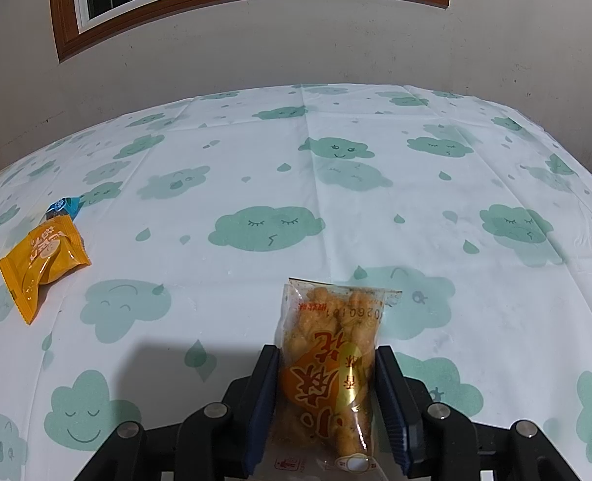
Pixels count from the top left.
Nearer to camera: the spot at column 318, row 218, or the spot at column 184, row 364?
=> The spot at column 184, row 364
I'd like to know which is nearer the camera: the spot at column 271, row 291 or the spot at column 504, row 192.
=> The spot at column 271, row 291
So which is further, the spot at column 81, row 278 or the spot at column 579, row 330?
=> The spot at column 81, row 278
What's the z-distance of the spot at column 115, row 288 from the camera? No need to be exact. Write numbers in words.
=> Sixteen centimetres
